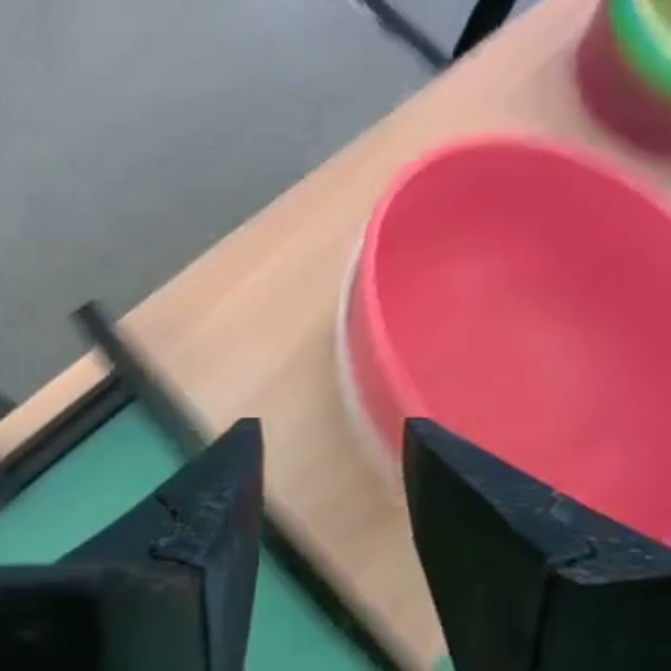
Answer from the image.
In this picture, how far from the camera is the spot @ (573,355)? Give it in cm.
25.3 cm
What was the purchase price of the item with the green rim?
The photo cannot show that.
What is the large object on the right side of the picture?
A pinkish-red, bowl-like container.
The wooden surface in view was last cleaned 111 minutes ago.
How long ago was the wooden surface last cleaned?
111 minutes ago.
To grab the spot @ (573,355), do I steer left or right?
Right
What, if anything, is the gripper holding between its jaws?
The gripper does not appear to be holding anything between its jaws.
